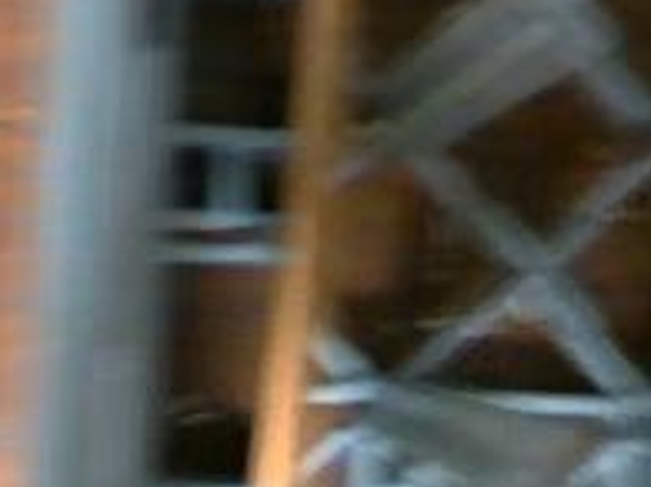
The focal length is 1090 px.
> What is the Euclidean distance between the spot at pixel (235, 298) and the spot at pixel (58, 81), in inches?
3.8
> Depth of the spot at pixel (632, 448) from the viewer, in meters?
0.210
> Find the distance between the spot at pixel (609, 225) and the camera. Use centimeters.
22.4
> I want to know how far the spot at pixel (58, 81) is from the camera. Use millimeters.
121
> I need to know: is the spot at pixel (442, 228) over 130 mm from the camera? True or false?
True.
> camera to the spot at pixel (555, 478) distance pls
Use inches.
8.3
